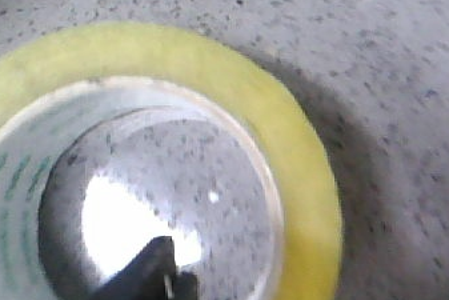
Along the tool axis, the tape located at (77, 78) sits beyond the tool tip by 0.059 m.
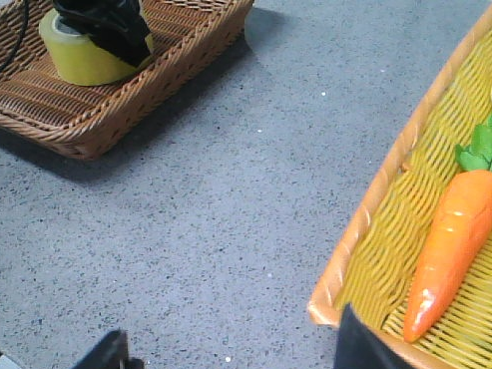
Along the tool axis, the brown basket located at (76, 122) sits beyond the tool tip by 0.305 m.
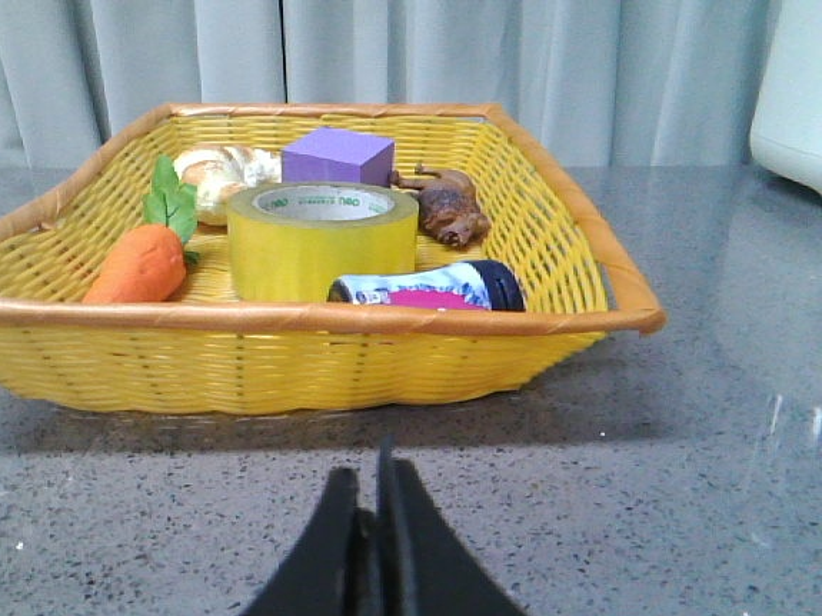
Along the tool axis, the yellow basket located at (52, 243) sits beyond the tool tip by 0.271 m.
